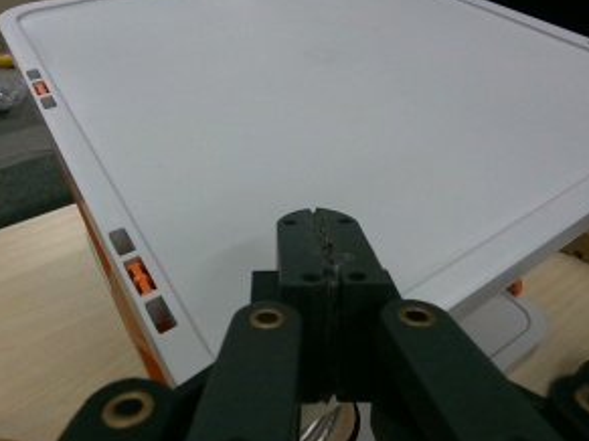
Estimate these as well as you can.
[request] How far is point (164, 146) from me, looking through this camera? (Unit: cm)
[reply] approximately 14.8 cm
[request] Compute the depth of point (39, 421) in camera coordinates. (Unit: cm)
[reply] approximately 24.3 cm
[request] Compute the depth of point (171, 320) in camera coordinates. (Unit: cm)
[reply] approximately 8.7 cm
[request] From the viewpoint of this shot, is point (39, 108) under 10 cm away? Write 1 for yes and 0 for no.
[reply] 0
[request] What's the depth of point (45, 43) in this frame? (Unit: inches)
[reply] approximately 7.9 in
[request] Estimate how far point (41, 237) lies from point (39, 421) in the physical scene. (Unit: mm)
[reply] approximately 150 mm
